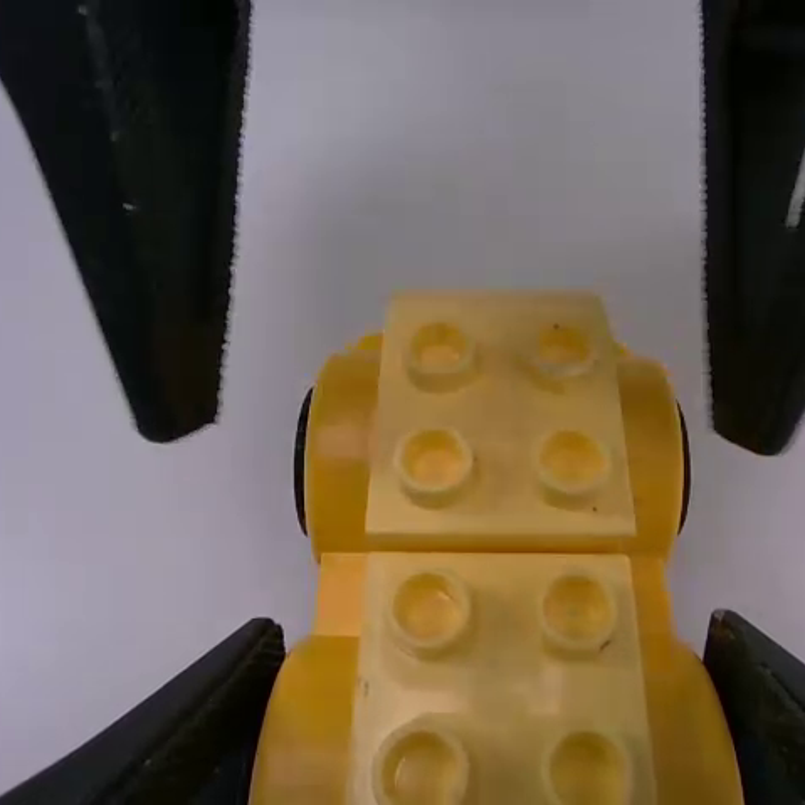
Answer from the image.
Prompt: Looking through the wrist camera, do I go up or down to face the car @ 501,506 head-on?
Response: Up.

